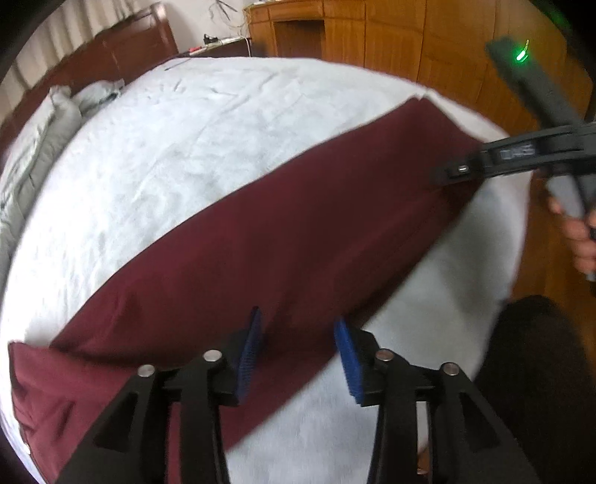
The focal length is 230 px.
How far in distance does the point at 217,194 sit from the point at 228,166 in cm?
3.9

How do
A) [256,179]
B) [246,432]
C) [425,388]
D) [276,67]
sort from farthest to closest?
[276,67] → [256,179] → [246,432] → [425,388]

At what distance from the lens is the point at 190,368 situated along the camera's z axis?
0.071 meters

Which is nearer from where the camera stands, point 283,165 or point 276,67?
point 283,165

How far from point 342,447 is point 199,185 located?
0.862ft

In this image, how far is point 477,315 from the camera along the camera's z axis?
0.467ft

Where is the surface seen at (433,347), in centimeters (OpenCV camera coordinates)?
(9.9, 6.8, 13.5)

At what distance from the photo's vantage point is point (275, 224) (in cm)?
17.6

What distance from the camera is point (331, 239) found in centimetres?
17.1

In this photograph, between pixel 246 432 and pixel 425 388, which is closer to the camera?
pixel 425 388

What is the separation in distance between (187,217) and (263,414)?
0.182m

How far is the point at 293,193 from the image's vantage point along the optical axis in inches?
7.37

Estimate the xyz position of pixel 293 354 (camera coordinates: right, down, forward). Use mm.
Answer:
(-3, 67, 144)

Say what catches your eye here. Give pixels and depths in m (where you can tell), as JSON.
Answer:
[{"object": "dark headboard", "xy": [123, 48]}, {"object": "maroon pants", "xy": [298, 231], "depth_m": 0.173}, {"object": "white bed sheet", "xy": [157, 149], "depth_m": 0.278}]

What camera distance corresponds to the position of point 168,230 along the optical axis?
0.643 ft

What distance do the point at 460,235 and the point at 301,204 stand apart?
0.155 m

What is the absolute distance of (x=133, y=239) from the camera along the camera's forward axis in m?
0.196

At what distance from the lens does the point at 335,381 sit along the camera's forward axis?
0.136 meters
